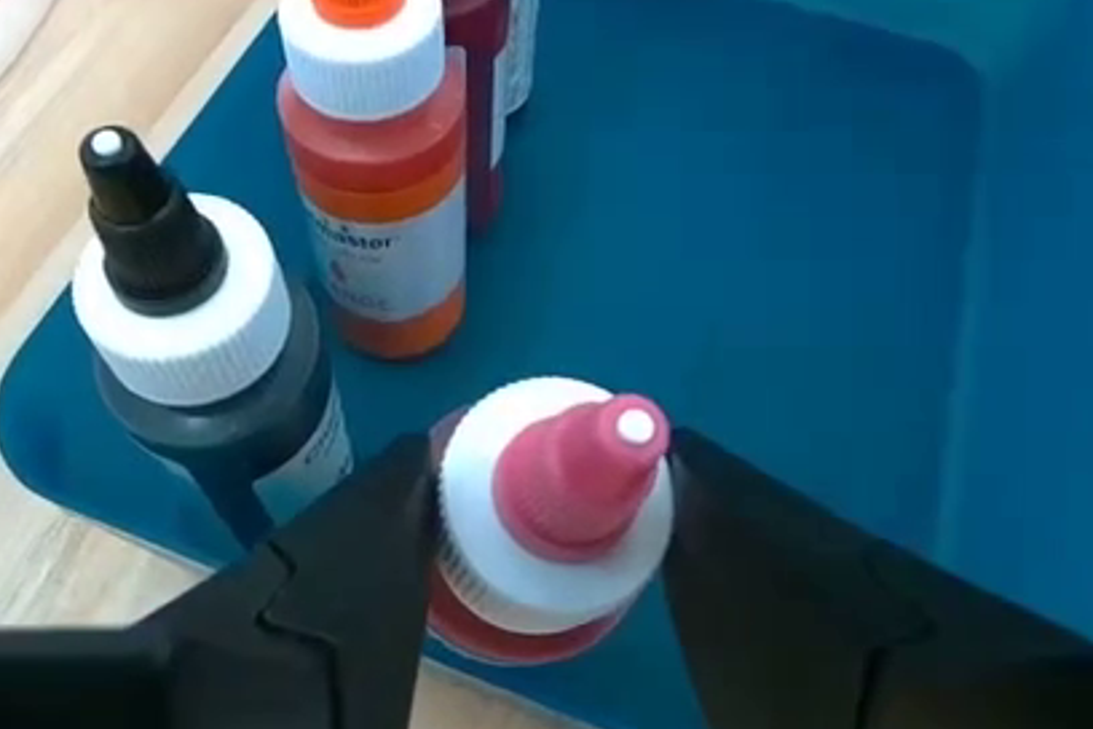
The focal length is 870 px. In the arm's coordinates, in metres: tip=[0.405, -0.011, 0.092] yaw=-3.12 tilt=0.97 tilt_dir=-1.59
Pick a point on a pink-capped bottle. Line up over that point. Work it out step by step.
Pink-capped bottle: pixel (531, 534)
Going straight down, the gripper lands at: (552, 473)
Gap right in the picture ≈ -0.005 m
Gap up in the picture ≈ -0.013 m
Picture right, in the arm's axes = (cos(yaw), sin(yaw)) = (cos(-3.12), sin(-3.12)) = (-1.000, -0.022)
Picture up, in the arm's axes = (-sin(yaw), cos(yaw)) = (0.022, -1.000)
Move = gap right * picture right + gap up * picture up = -0.005 * (-1.000, -0.022) + (-0.013) * (0.022, -1.000) = (0.005, 0.013) m
Goal = tip + move = (0.405, -0.011) + (0.005, 0.013) = (0.410, 0.002) m
Distance to move = sqrt(0.005^2 + 0.013^2) = 0.014 m
Lined up to begin with (within 0.02 m)? 0.014 < 0.02, so yes
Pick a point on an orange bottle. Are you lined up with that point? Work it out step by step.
Orange bottle: pixel (381, 151)
Going straight down, the gripper lands at: (552, 473)
Gap right in the picture ≈ -0.026 m
Gap up in the picture ≈ 0.064 m
Picture right, in the arm's axes = (cos(yaw), sin(yaw)) = (cos(-3.12), sin(-3.12)) = (-1.000, -0.022)
Picture up, in the arm's axes = (-sin(yaw), cos(yaw)) = (0.022, -1.000)
Move = gap right * picture right + gap up * picture up = -0.026 * (-1.000, -0.022) + 0.064 * (0.022, -1.000) = (0.027, -0.063) m
Goal = tip + move = (0.405, -0.011) + (0.027, -0.063) = (0.432, -0.074) m
Distance to move = sqrt(0.027^2 + (-0.063)^2) = 0.069 m
Lined up (within 0.02 m)? 0.069 >= 0.02, so no
